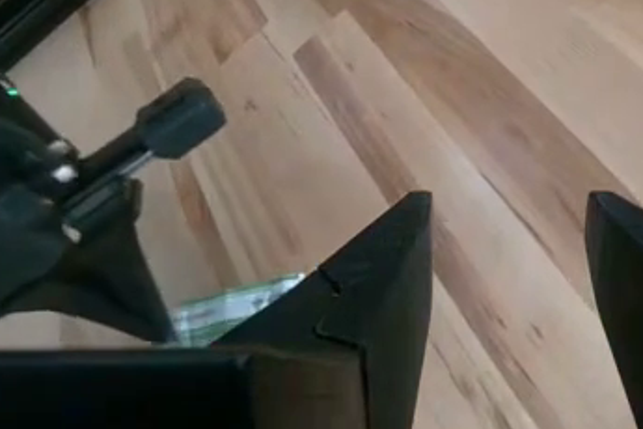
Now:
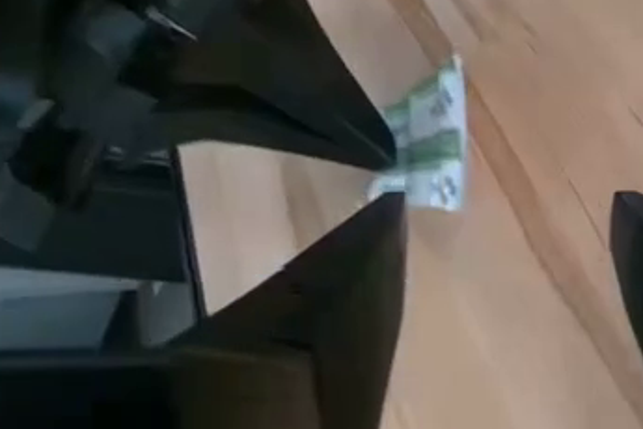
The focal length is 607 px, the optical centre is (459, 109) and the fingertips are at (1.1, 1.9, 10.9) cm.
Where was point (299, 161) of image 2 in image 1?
[87, 324]
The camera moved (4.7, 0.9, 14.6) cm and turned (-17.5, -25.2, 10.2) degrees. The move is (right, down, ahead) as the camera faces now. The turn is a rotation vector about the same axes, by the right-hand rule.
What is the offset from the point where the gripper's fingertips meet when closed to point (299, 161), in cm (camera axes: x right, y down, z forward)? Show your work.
Same point in image 1: (87, 324)
Lens distortion: small
Corrected for the turn = (87, 324) rotated by (17.5, 25.2, -10.2) degrees = (423, 143)
Disparity in x = 423 - 299 = 124 px
Pixels from centre = 423 - 459 = -36 px
Depth = (focal length · move right - pixels from centre · move ahead) / disparity = (607 · 4.7 - (-36) · 14.6) / 124 = (2852.9 - (-525.6)) / 124 = 3378.5 / 124 = 27.2 cm
Right of the camera = (x - centre x) · depth / focal length = (299 - 459) · 27.2 / 607 = -7.2 cm
Down from the camera = (y - centre y) · depth / focal length = (161 - 109) · 27.2 / 607 = 2.3 cm
From the fingertips = (right, down, depth) - fingertips = (-7.2, 2.3, 27.2) - (1.1, 1.9, 10.9) = (-8.3, 0.4, 16.3) cm
If I closed now, would that point be between the fingertips? no
